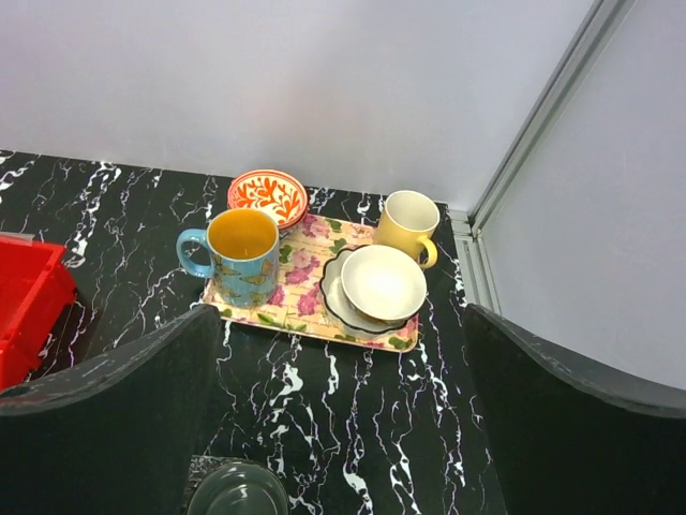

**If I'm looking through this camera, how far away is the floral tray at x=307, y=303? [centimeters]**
approximately 59.8 cm

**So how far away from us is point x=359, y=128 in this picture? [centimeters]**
approximately 65.4 cm

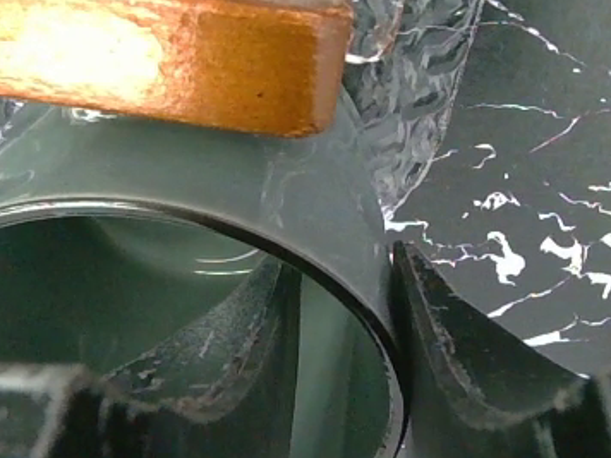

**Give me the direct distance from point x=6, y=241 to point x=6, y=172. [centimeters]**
approximately 5.6 cm

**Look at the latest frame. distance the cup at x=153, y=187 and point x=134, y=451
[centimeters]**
approximately 5.2 cm

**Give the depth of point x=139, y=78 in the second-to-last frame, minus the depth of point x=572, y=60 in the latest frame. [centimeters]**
41.7 cm

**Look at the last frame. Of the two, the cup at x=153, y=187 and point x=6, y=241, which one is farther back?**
point x=6, y=241

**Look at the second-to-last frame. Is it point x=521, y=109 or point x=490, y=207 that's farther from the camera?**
point x=490, y=207

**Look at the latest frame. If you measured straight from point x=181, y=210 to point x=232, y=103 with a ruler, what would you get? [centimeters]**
approximately 1.7 cm

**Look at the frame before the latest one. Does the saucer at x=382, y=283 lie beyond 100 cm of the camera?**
no

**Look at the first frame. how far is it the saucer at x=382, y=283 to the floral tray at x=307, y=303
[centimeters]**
approximately 11.6 cm

